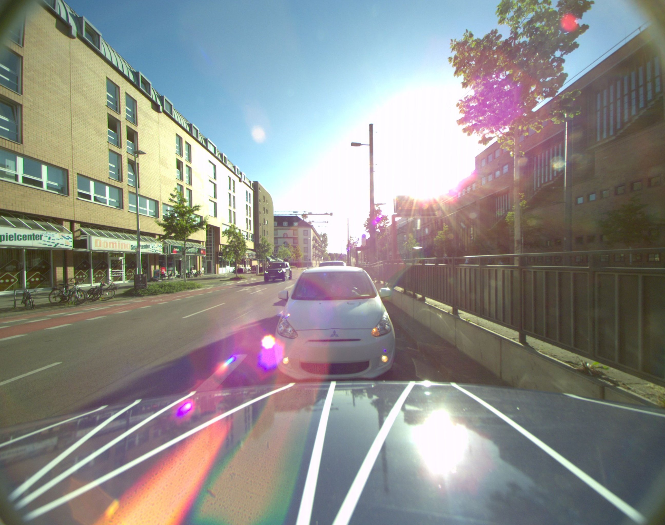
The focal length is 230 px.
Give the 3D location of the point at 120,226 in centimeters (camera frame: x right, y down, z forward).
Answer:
(-1733, -311, 1901)

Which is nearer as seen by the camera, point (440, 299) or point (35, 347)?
point (440, 299)

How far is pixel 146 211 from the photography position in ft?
71.5

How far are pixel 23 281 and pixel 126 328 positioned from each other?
46.7 ft

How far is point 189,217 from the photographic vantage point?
17.9 meters

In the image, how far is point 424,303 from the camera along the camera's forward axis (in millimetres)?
5085

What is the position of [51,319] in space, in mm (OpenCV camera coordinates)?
(-10086, 1952, 8351)

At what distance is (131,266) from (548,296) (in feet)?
90.8

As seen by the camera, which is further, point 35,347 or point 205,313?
point 205,313

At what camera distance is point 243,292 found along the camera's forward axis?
14436 mm

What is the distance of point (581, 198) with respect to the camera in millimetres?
26610

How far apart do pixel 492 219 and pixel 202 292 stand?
46828 millimetres

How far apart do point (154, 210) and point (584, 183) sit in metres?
45.0

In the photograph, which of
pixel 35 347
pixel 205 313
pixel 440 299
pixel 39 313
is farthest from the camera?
pixel 39 313

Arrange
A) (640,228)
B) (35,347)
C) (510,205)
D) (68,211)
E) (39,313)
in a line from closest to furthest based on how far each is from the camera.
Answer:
(35,347), (39,313), (68,211), (640,228), (510,205)

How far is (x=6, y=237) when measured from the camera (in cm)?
1203

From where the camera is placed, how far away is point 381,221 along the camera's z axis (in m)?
17.2

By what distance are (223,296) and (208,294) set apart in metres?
2.11

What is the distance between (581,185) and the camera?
25.5 m

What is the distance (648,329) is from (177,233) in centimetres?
2103

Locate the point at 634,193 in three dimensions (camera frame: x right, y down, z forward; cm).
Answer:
(2702, -644, 2100)

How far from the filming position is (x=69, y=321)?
8.07 m

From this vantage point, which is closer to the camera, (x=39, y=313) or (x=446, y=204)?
(x=39, y=313)
